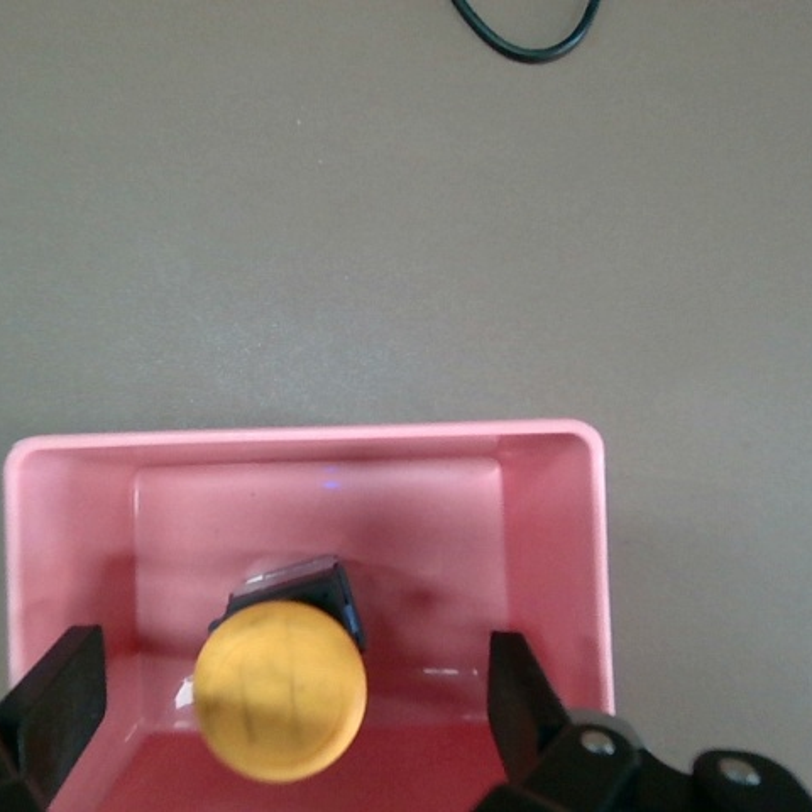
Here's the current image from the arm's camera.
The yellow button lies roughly 2.2 centimetres from the fingertips.
